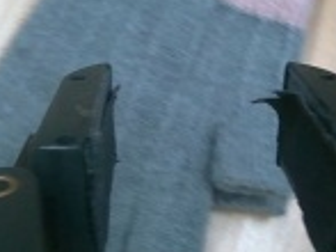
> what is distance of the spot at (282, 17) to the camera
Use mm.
Somewhere near 200 millimeters.
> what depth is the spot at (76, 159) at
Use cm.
Roughly 7.9 centimeters.
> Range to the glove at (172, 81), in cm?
19.2 centimeters, roughly.
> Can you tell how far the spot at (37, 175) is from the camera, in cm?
Close to 7.9 centimeters.
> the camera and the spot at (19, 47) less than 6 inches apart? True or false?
false
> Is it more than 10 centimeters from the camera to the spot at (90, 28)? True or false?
true
